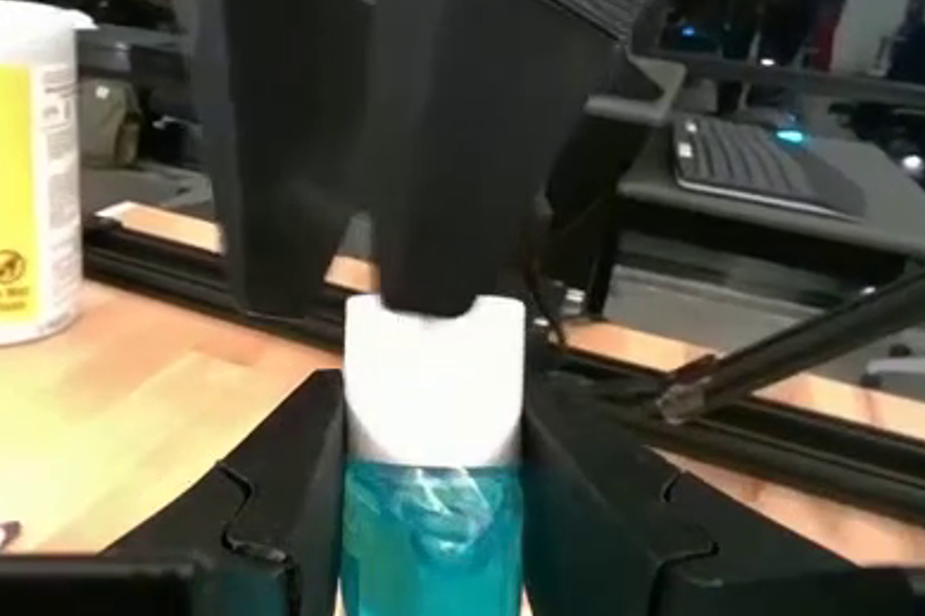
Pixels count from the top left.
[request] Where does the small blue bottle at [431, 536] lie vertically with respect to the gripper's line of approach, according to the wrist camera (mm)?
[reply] Down: 6 mm.
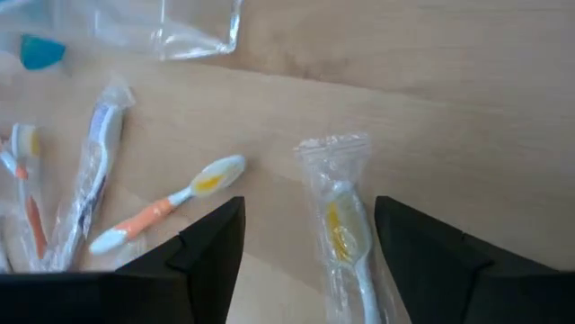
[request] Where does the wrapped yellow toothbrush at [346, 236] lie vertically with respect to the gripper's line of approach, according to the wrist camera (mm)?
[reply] Down: 17 mm.
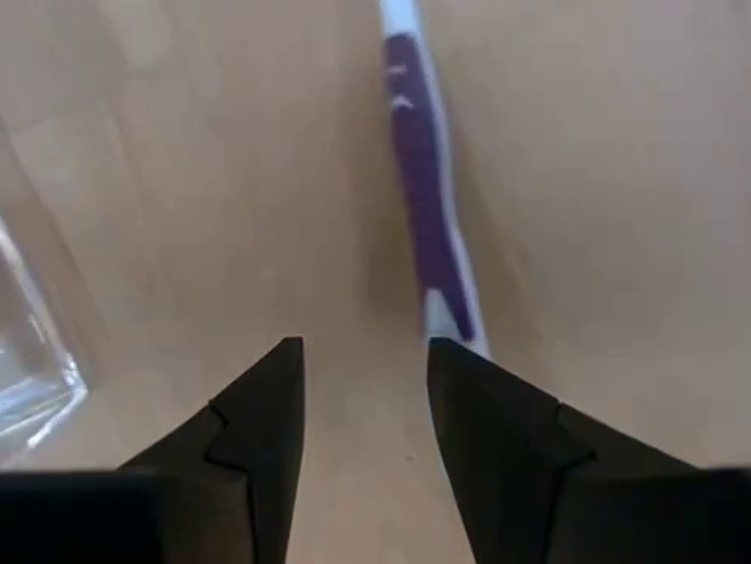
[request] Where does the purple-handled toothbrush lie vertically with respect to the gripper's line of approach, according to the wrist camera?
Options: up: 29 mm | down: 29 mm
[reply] up: 29 mm
